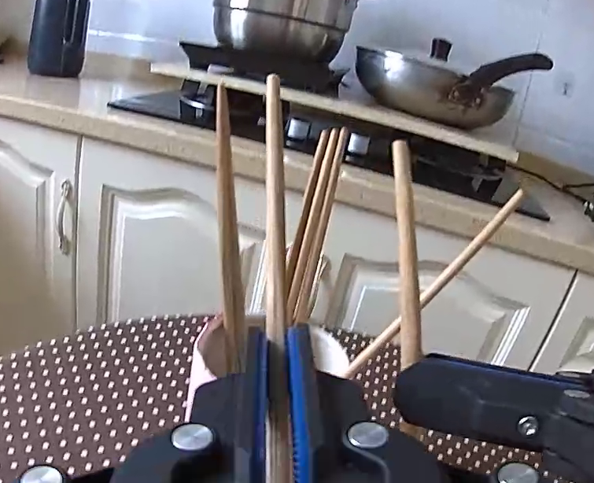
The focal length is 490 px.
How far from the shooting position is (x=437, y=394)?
119 millimetres

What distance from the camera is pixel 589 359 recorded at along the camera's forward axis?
0.69 metres

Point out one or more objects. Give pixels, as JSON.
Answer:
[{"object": "cup", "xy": [207, 366]}]

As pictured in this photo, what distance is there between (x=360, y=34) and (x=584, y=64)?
1.932ft

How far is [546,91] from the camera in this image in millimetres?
1062

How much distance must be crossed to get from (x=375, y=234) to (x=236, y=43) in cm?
44.2

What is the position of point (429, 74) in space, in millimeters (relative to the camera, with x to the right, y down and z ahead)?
(219, -270, 736)

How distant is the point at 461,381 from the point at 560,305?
66.2cm

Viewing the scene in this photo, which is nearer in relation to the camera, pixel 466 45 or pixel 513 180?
pixel 513 180

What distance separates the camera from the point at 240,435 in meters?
0.09

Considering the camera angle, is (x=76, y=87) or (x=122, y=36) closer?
(x=76, y=87)

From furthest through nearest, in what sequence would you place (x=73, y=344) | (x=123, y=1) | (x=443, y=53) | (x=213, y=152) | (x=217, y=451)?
(x=123, y=1), (x=443, y=53), (x=213, y=152), (x=73, y=344), (x=217, y=451)

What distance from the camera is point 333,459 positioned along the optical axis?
80mm

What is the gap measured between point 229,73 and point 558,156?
0.86 m

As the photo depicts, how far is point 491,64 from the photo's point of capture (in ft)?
2.06

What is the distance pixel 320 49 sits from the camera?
0.85m

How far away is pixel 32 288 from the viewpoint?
880mm

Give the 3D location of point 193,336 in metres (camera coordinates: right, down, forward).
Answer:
(-0.090, 0.084, 0.414)
